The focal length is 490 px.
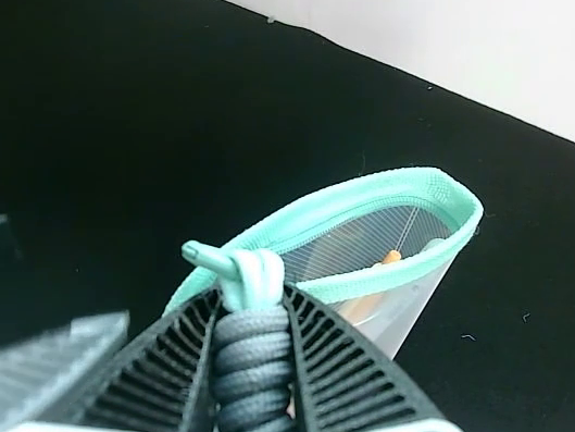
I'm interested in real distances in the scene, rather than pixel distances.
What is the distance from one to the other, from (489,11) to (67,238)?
413 mm

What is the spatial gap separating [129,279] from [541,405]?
0.324m

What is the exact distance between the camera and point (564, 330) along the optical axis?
0.370m

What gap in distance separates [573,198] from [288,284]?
389 millimetres

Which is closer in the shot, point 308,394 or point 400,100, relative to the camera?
point 308,394

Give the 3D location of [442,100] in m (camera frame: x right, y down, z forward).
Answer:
(0.156, -0.116, 0.492)

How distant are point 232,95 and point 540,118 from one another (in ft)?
1.000

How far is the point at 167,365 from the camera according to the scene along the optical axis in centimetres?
10.3

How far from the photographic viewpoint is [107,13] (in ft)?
1.864

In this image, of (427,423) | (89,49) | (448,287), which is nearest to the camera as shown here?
(427,423)

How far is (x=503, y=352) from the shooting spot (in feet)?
1.188

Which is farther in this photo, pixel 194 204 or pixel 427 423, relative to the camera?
pixel 194 204

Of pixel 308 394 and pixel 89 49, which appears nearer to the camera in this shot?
pixel 308 394

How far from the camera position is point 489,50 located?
0.455 metres

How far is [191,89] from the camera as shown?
50.5 centimetres

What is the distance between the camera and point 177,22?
1.829 feet

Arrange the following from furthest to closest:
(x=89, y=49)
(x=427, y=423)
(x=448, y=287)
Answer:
(x=89, y=49), (x=448, y=287), (x=427, y=423)

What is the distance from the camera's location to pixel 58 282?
40.2 cm

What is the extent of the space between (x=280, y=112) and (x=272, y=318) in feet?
1.276

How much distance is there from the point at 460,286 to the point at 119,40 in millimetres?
436

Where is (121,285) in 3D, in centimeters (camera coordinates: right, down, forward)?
(-13.5, 5.7, 40.0)

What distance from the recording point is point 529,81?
45.9 cm

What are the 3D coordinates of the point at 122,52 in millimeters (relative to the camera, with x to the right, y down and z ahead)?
(-178, -176, 535)
